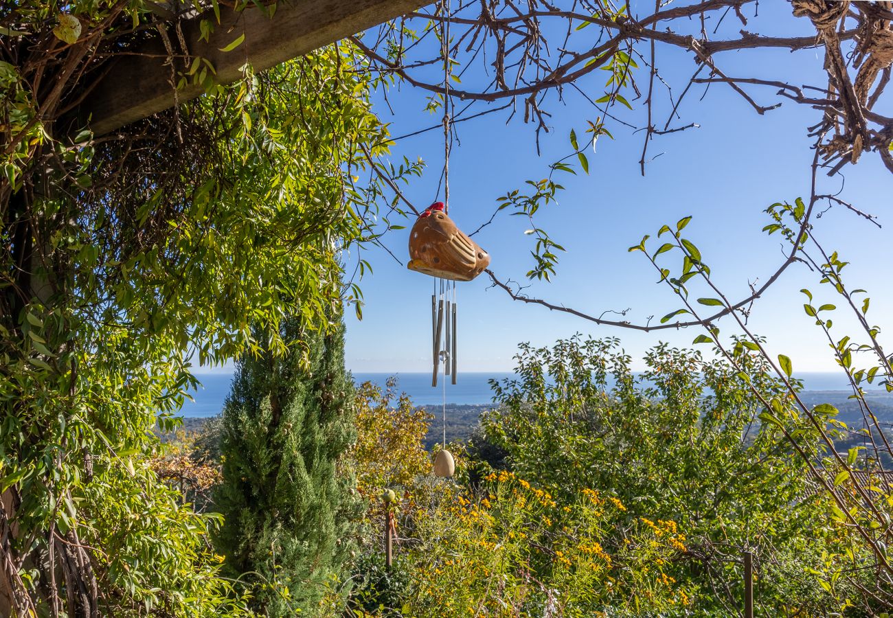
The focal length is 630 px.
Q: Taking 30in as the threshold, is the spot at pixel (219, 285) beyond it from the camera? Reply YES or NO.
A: YES.
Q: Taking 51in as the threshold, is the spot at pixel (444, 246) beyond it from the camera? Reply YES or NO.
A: NO.
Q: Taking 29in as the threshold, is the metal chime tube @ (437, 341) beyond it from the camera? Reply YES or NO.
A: YES.
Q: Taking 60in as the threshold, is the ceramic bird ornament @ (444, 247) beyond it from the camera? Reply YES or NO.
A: NO.
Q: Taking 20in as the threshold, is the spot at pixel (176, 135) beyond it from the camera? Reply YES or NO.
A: YES.
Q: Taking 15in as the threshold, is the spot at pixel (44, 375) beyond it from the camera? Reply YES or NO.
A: YES.
